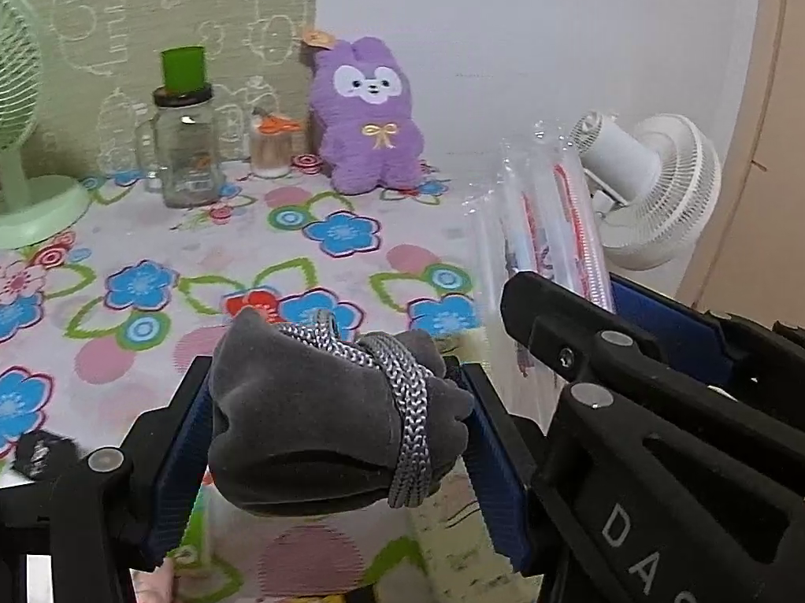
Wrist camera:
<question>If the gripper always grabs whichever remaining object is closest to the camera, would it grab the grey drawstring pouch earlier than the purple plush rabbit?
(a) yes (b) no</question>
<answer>a</answer>
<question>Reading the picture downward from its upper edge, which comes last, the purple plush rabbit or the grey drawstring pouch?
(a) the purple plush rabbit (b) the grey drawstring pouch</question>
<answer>b</answer>
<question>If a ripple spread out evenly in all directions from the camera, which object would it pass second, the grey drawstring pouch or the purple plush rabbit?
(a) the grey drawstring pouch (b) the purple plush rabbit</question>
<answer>b</answer>
